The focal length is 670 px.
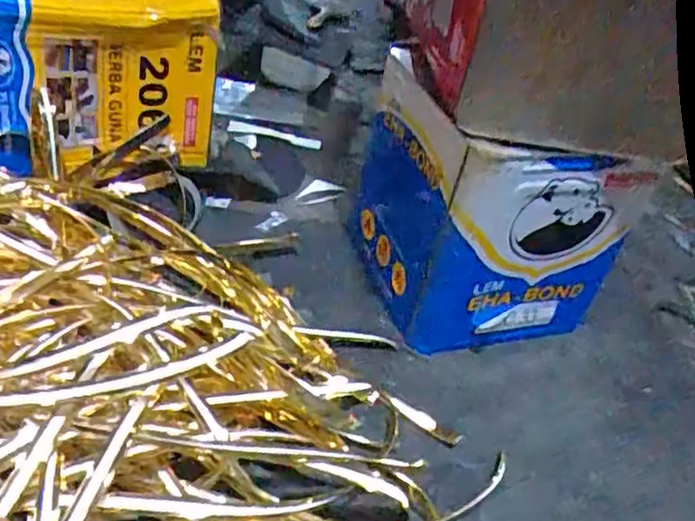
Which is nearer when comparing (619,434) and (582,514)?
(582,514)

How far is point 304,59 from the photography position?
113.6cm

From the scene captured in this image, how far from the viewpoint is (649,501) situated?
2.105ft

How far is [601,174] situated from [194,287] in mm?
411

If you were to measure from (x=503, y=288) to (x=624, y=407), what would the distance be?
196 mm

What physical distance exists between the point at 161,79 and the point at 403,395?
454 mm

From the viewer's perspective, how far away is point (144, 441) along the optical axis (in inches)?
19.37

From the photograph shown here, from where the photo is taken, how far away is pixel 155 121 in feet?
2.60

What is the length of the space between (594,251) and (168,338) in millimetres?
440

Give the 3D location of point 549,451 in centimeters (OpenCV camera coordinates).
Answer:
(20.5, 19.4, 67.5)

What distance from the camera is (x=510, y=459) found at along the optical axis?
658 mm

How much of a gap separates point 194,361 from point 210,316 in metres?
0.12

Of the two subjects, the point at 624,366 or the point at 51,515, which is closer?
the point at 51,515

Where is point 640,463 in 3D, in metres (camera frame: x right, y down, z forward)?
(0.297, 0.206, 0.674)

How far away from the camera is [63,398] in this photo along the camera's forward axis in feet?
1.55

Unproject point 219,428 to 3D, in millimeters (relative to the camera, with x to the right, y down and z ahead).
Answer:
(-103, 136, 538)

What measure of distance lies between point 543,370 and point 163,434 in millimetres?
434

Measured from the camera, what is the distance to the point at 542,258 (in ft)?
2.23

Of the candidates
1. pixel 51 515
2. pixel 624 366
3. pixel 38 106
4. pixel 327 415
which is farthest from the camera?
pixel 624 366

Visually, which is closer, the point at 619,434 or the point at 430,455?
the point at 430,455

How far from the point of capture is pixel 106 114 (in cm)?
76.1

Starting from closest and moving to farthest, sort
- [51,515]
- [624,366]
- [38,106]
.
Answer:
[51,515] → [38,106] → [624,366]

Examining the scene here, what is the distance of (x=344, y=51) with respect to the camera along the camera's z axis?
3.777 feet
